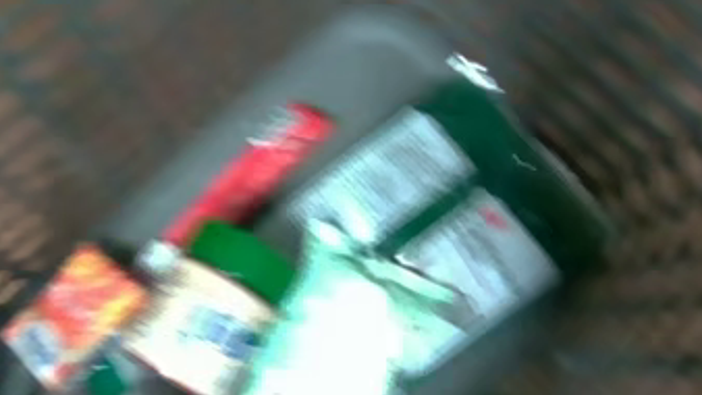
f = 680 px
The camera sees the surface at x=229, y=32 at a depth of 14.3 in.
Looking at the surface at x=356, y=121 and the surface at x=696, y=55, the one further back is the surface at x=356, y=121.
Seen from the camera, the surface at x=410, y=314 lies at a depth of 15.5 in.
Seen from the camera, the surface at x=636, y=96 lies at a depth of 14.0 in.
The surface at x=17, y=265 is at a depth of 14.0 in.
